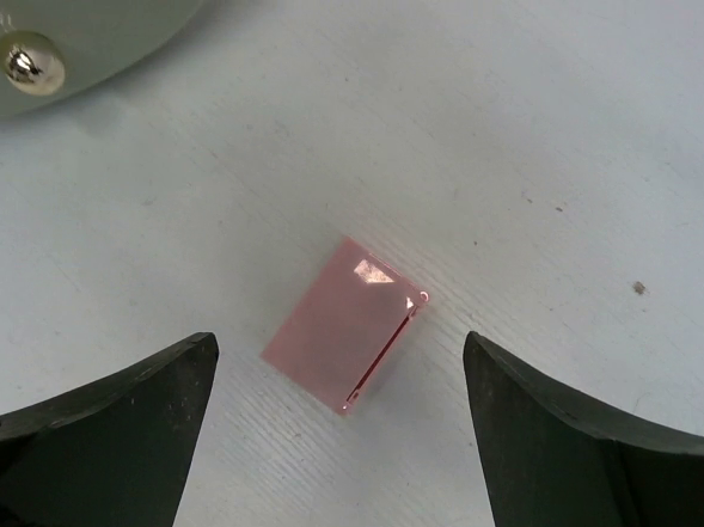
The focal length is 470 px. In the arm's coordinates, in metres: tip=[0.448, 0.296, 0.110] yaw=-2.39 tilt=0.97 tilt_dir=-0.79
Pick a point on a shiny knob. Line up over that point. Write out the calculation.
Shiny knob: pixel (30, 60)
Spot straight below the gripper: (353, 340)
Offset right in the picture ≈ -0.123 m
Offset up in the picture ≈ 0.108 m
Picture right, in the arm's axes = (cos(yaw), sin(yaw)) = (cos(-2.39), sin(-2.39)) = (-0.731, -0.683)
Picture up, in the arm's axes = (-sin(yaw), cos(yaw)) = (0.683, -0.731)
Move = offset right × picture right + offset up × picture up = -0.123 × (-0.731, -0.683) + 0.108 × (0.683, -0.731) = (0.164, 0.005) m
New position = tip + move = (0.448, 0.296) + (0.164, 0.005) = (0.612, 0.301) m
Distance to move = √(0.164² + 0.005²) = 0.164 m
Lined up before the move (within 0.02 m)? 0.164 ≥ 0.02, so no
